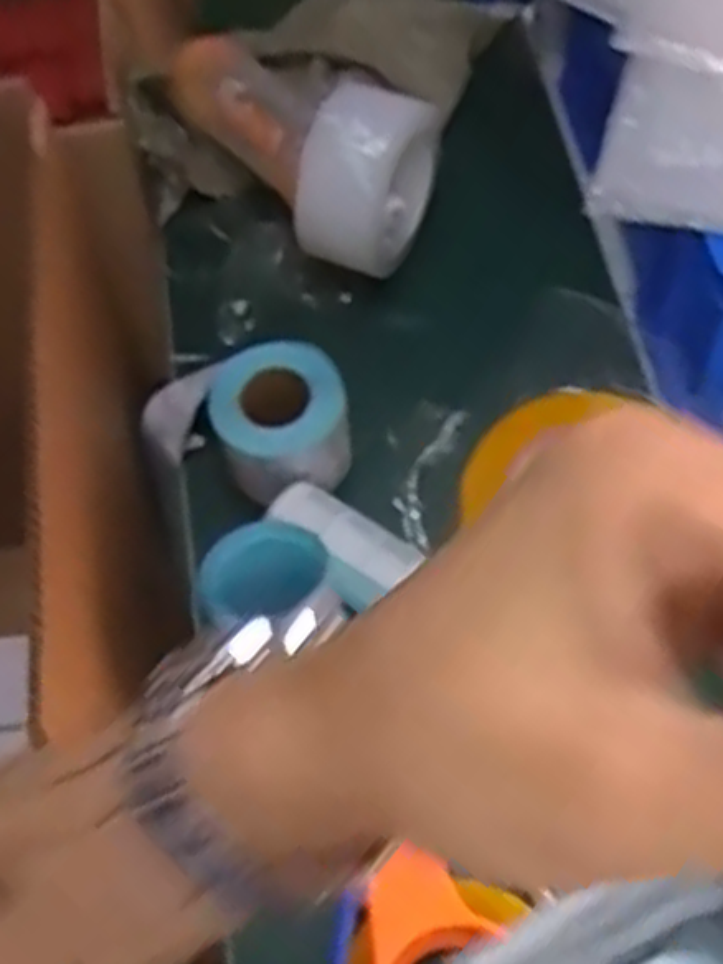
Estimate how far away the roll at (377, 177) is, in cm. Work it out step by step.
Opposite edges: (393, 91), (335, 264)
Actual size ≈ 11.5 cm
Size in the image = √((393 - 335)² + (264 - 91)²) = 182 px
Focal length ≈ 1130 px
Distance from the camera = focal length · actual size / size in the image = 1130 · 11.5 / 182 = 71.4 cm
